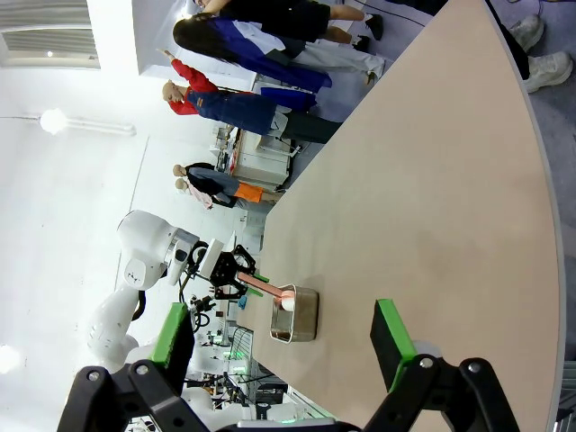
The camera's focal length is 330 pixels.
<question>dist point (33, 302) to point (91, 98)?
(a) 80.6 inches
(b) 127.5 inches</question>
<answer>b</answer>
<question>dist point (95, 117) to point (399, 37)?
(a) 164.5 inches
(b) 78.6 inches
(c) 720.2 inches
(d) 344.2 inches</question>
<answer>a</answer>
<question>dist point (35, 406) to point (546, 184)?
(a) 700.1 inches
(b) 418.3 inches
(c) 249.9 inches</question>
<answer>c</answer>
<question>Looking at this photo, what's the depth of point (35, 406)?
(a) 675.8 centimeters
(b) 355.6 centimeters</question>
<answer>b</answer>
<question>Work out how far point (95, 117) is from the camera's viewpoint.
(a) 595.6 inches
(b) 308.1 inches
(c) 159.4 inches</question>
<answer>c</answer>
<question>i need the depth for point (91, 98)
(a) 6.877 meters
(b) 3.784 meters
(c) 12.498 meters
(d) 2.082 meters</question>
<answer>b</answer>
